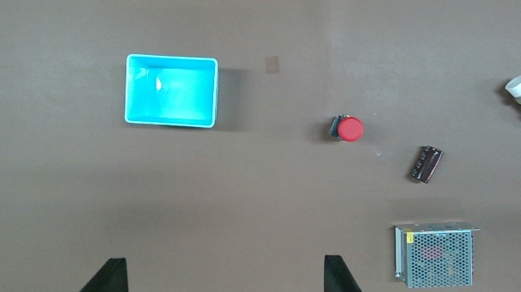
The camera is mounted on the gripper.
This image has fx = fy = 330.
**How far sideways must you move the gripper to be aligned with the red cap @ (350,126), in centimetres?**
My estimate is 16.6 centimetres right.

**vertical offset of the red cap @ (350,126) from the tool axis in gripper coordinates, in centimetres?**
It's 5.0 centimetres up in the gripper's frame.

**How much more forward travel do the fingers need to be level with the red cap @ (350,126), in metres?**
Estimated 0.354 metres.

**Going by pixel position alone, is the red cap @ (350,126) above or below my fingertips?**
In the picture, the red cap @ (350,126) is above the fingertips.

